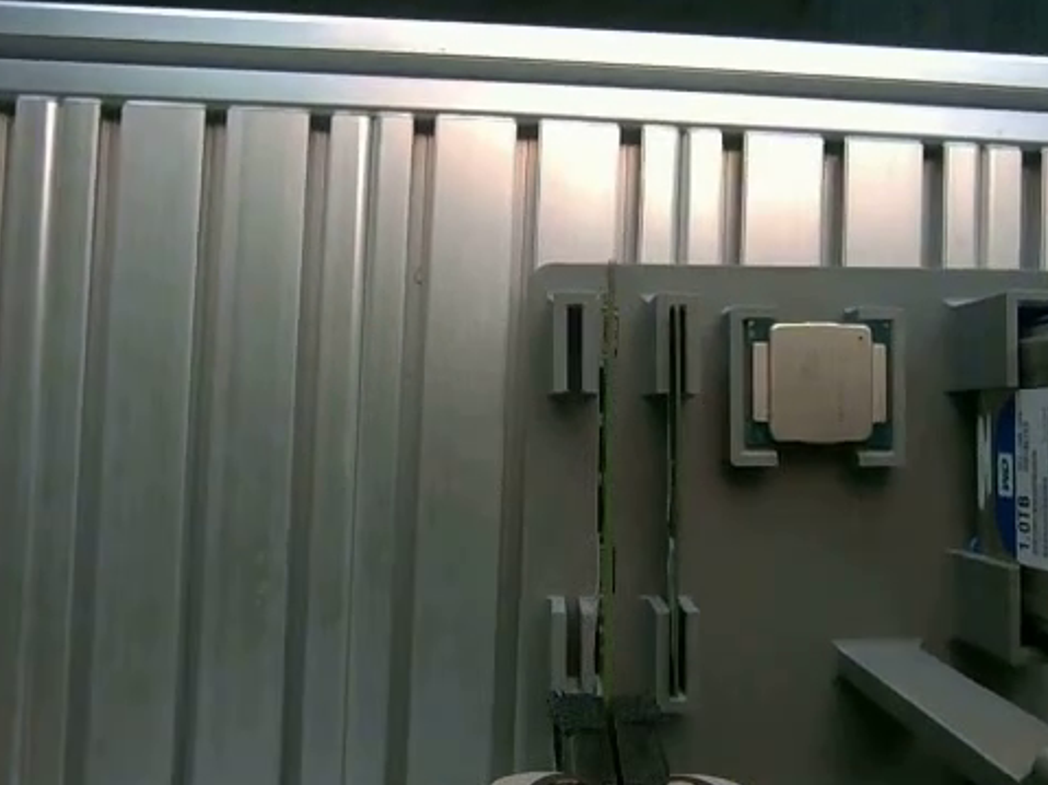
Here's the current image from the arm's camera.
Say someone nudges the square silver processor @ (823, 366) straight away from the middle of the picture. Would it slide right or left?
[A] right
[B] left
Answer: [A]
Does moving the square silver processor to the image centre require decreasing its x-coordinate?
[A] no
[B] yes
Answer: [B]
